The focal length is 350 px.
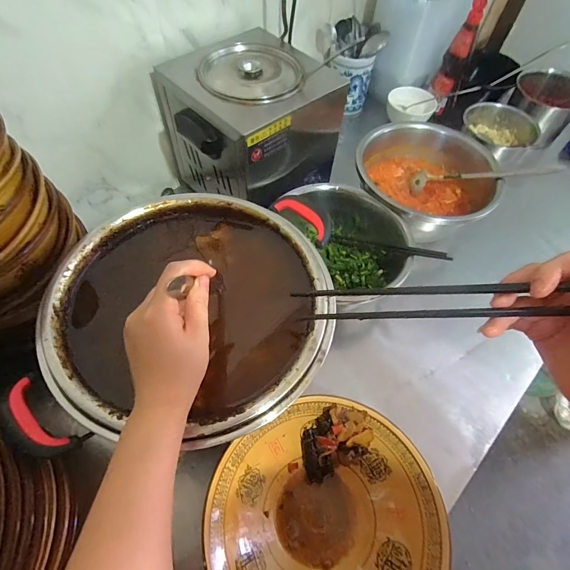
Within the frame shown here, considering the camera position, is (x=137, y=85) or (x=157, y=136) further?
(x=157, y=136)

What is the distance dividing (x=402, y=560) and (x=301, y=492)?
0.123 meters

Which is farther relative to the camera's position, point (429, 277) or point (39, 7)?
point (429, 277)

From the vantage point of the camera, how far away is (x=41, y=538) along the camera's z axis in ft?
0.930

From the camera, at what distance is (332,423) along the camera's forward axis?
402 mm

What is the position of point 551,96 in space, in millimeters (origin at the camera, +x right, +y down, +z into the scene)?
(608, -428, 816)

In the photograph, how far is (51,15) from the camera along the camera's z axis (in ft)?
1.389

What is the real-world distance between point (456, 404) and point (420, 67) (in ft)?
2.389

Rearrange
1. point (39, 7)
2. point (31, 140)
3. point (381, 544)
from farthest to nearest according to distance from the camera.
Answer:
point (31, 140) > point (39, 7) > point (381, 544)

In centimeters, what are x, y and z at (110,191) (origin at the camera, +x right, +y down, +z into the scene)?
(-30.7, -16.3, 61.6)

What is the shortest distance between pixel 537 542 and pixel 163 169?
139.9 cm

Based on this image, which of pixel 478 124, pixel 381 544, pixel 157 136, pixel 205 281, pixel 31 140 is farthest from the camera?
pixel 478 124

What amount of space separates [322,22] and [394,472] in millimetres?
824

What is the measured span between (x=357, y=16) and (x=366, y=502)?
926mm

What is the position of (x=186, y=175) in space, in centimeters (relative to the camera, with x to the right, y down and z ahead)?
(-18.4, -20.4, 65.9)

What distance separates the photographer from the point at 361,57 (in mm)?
766

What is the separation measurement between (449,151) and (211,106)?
0.441 metres

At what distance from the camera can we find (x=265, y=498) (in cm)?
38.9

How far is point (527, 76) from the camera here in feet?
2.577

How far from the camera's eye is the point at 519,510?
101.5cm

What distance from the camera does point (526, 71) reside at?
78.2cm

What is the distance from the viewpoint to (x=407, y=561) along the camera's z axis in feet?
1.125

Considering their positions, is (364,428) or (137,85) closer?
(364,428)
